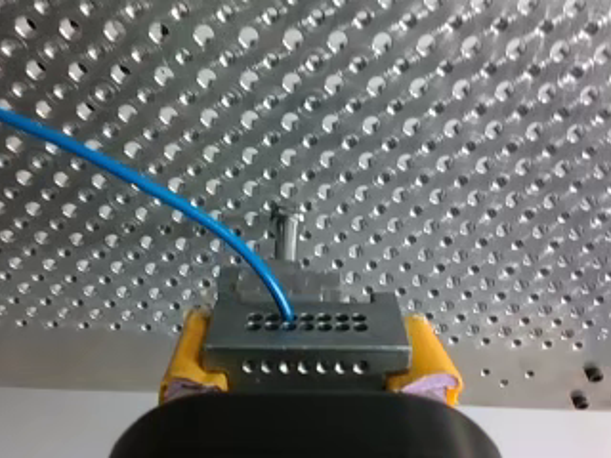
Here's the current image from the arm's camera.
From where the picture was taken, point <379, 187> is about 0.305m away.
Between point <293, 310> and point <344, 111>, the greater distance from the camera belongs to point <344, 111>.
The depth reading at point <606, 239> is 0.322m.
